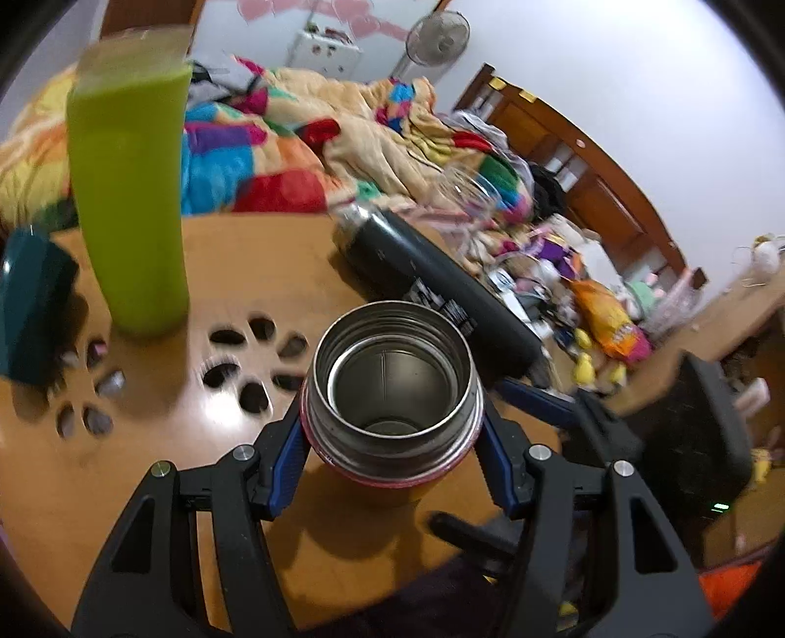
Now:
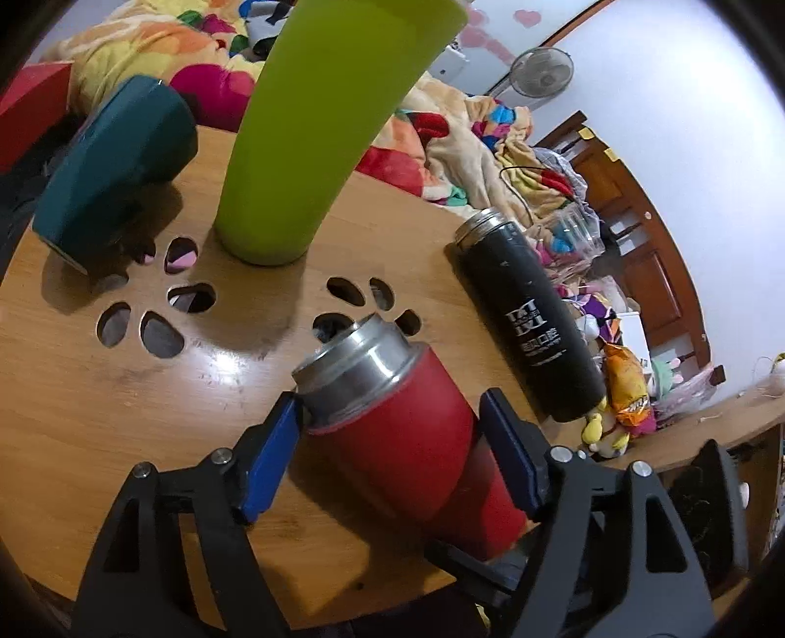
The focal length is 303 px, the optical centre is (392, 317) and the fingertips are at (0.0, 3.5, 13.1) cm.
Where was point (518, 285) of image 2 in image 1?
[402, 272]
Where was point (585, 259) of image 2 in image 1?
[478, 215]
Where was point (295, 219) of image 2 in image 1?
[152, 299]
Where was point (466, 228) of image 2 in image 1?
[340, 232]
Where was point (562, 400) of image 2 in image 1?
[496, 369]
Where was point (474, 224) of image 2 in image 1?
[346, 226]
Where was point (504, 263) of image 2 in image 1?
[381, 256]
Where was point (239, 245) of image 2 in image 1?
[131, 329]
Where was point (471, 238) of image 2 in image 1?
[345, 240]
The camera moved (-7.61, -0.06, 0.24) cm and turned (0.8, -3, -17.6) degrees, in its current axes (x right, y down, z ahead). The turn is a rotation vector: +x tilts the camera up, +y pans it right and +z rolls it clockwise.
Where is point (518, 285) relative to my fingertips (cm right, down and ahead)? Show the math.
Match in image 1: (402, 272)
Lens distortion: too large to triangulate
Depth ≈ 24.2 cm
Right of the camera ≈ 10.7 cm
Down from the camera ≈ -2.7 cm
From the fingertips = (right, down, depth) - fingertips = (10.7, -2.7, 24.2) - (0.0, 3.5, 13.1) = (10.7, -6.2, 11.1) cm
Is that point where the fingertips would close? no
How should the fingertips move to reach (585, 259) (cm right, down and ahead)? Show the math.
Match in image 1: (478, 215)
Lens distortion: too large to triangulate
Depth ≈ 26.8 cm
Right of the camera ≈ 20.3 cm
Down from the camera ≈ -6.1 cm
From the fingertips = (right, down, depth) - fingertips = (20.3, -6.1, 26.8) - (0.0, 3.5, 13.1) = (20.3, -9.6, 13.7) cm
Is that point where the fingertips would close? no
